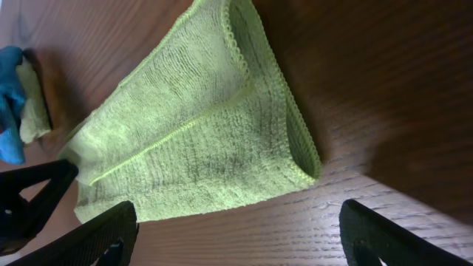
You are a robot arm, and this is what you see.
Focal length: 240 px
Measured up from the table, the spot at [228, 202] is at 1.6 cm.
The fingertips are 5.1 cm off the table.
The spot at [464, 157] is 0.0 cm above the table.
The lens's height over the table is 12.0 cm.
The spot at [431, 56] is 0.0 cm above the table.
